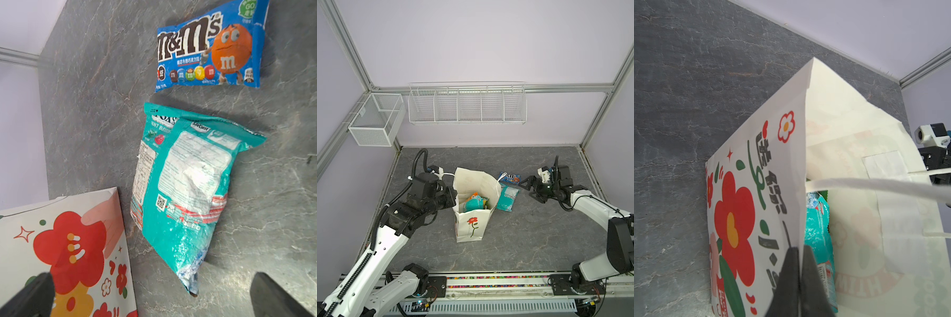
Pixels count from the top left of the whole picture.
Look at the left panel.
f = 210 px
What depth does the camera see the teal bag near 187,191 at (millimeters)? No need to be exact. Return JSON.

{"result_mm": 180}

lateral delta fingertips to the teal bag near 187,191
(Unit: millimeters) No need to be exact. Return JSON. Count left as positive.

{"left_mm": -32}

